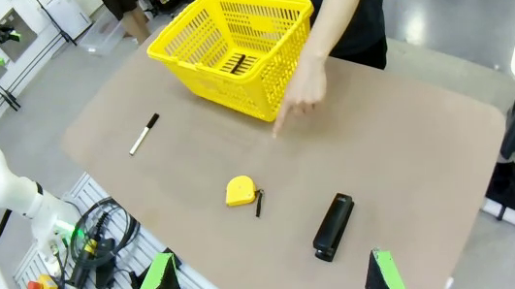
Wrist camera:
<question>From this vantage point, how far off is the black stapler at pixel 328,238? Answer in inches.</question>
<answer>22.3 inches.</answer>
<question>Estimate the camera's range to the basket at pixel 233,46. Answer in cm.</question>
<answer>97.3 centimetres.</answer>
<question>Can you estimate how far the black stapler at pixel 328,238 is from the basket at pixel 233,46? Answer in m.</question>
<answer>0.635 metres.</answer>
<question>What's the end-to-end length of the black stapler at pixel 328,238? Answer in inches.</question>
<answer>4.8 inches.</answer>
